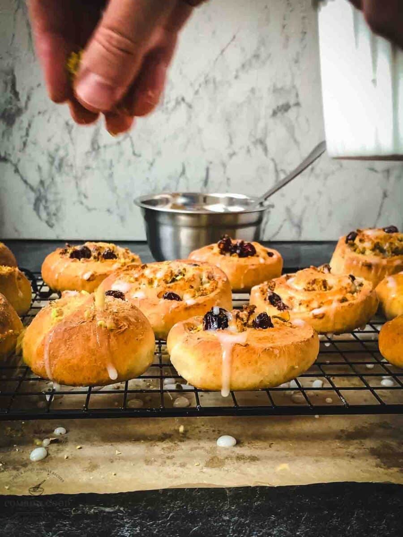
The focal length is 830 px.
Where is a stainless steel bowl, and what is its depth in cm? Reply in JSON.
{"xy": [196, 221], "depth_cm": 77.0}
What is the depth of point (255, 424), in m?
0.542
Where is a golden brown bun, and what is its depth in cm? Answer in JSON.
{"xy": [242, 354], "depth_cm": 53.3}
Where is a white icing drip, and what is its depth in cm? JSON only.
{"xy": [228, 355], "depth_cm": 53.2}
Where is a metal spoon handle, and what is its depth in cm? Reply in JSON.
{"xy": [295, 172], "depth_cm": 74.8}
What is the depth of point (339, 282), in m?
0.658
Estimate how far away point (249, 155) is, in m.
0.912
